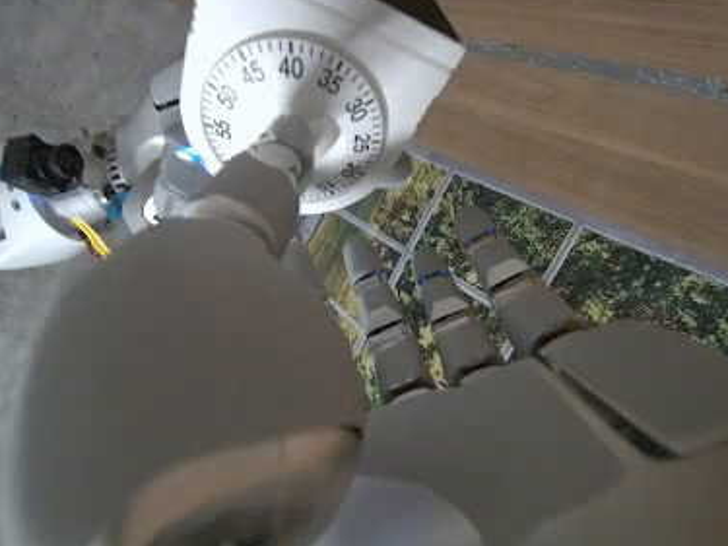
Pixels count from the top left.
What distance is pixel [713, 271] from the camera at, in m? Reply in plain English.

Pixel [713, 271] is at a depth of 0.443 m.

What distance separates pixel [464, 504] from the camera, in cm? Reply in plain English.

Seen from the camera, pixel [464, 504] lies at a depth of 5.6 cm.

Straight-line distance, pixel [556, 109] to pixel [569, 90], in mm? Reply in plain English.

The distance from pixel [556, 109] to pixel [569, 90] is 34 mm.

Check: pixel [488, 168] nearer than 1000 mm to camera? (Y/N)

Y

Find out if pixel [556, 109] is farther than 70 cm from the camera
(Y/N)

N

